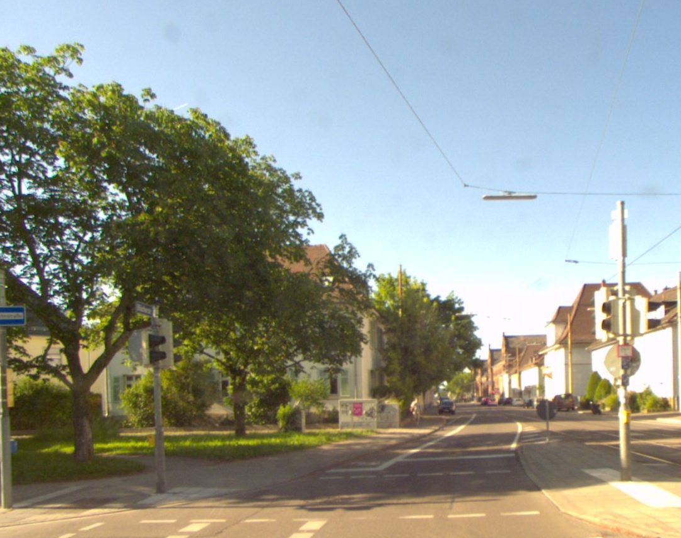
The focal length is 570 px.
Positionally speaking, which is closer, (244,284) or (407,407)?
(244,284)

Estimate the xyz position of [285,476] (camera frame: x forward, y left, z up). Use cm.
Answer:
(1251, 123, -463)

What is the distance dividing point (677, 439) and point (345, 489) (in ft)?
41.2

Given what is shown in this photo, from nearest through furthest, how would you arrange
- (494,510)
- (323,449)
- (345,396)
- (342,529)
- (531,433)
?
1. (342,529)
2. (494,510)
3. (323,449)
4. (531,433)
5. (345,396)

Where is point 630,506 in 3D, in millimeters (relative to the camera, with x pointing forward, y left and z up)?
(7138, -4088, -3247)

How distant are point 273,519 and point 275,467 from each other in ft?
20.1

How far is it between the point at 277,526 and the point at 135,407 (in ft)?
95.2

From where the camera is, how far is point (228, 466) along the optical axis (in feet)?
46.4

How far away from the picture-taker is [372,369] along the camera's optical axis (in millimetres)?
37843

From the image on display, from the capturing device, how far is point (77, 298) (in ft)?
48.5

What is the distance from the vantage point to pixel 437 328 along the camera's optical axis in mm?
48087

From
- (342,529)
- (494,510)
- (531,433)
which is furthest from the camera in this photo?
(531,433)

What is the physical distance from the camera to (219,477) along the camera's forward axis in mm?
12483

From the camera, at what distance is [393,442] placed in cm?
2126

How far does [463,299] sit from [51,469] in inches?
1633

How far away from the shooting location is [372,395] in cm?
3702

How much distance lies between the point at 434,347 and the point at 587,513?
1279 inches

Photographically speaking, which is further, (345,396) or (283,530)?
(345,396)

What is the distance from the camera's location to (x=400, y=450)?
18460mm

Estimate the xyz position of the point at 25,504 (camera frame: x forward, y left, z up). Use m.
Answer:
(10.02, 5.38, -4.07)

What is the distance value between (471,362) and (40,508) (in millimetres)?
42397

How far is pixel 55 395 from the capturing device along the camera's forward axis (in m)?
35.0

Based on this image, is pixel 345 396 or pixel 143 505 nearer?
pixel 143 505
